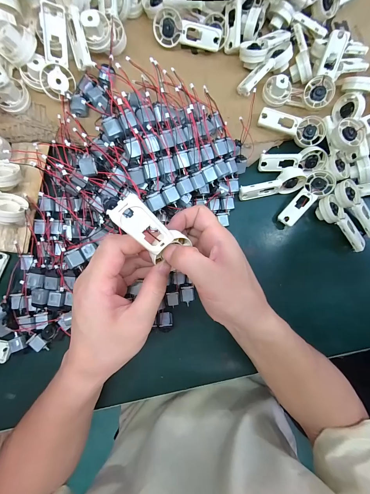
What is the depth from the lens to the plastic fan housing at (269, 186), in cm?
32.7
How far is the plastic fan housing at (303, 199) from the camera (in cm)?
32.9
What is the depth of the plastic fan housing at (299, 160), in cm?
33.1
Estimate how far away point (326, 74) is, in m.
0.306
